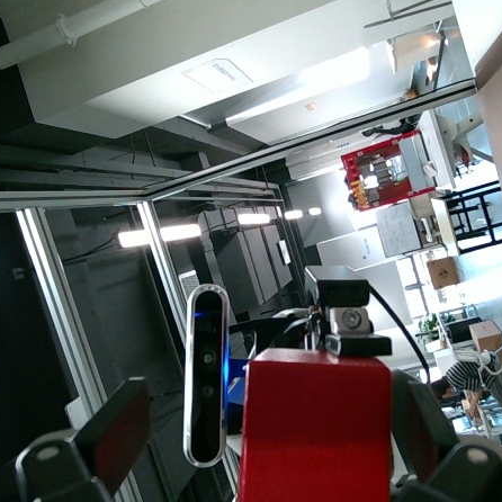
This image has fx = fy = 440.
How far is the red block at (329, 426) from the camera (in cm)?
18.4
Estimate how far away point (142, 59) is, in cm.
286.8
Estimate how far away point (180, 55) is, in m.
2.81
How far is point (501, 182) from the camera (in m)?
1.37
